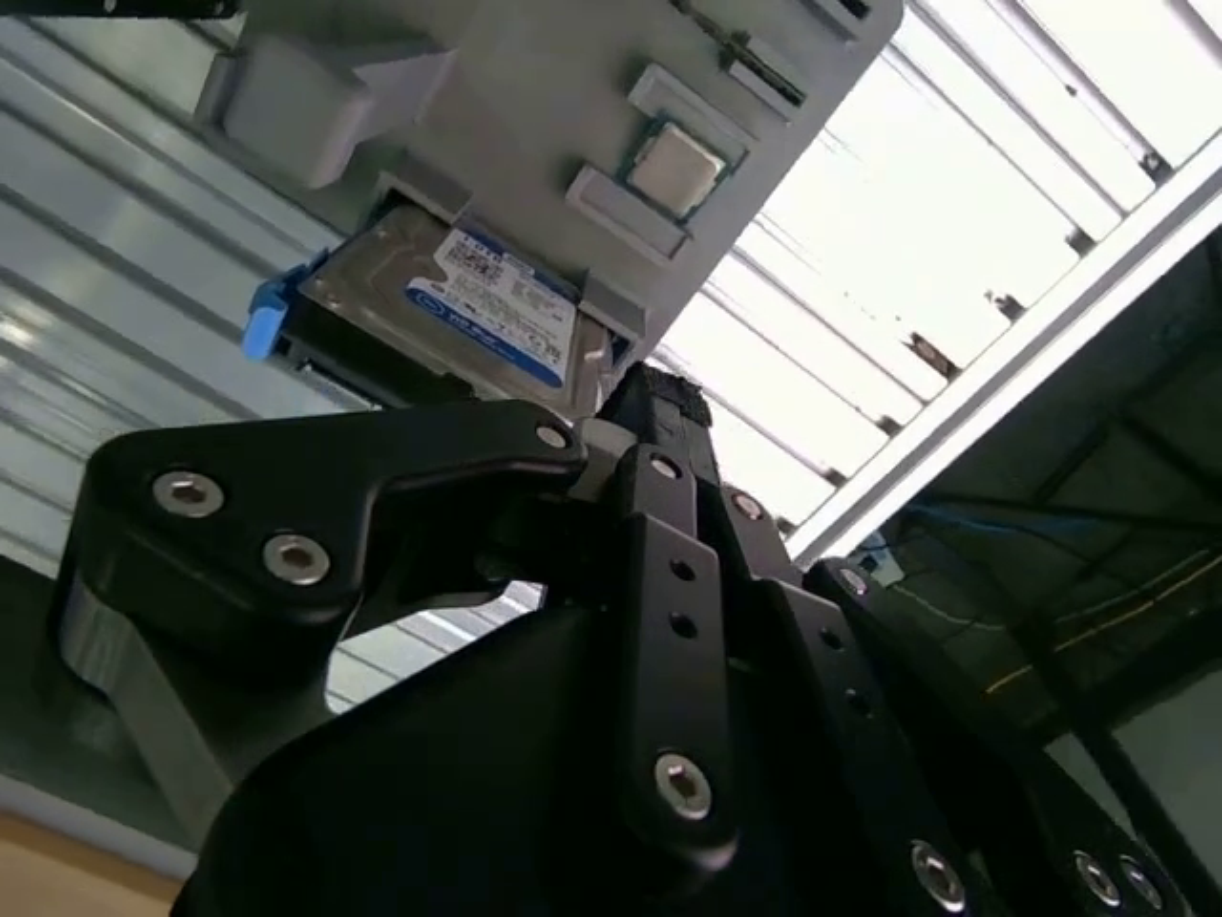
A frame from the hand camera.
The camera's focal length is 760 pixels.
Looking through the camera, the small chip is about 0.317 m away.
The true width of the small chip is 0.034 m.
